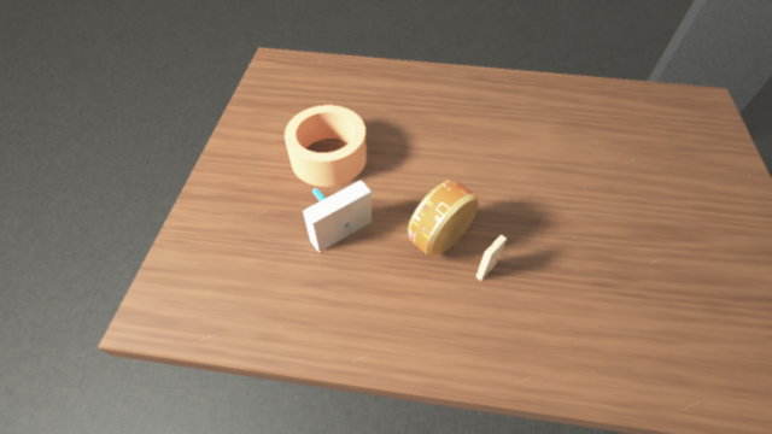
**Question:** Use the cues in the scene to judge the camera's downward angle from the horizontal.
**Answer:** ~54°

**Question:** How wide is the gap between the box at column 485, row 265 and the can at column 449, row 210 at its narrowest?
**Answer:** ~1.7 in

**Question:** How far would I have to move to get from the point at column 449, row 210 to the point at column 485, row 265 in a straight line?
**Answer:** ~2.9 in

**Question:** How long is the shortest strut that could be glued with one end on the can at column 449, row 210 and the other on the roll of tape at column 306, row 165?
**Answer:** ~4.9 in

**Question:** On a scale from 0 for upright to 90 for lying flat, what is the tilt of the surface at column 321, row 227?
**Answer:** ~0°

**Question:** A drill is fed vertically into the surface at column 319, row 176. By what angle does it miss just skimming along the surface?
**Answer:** ~0°

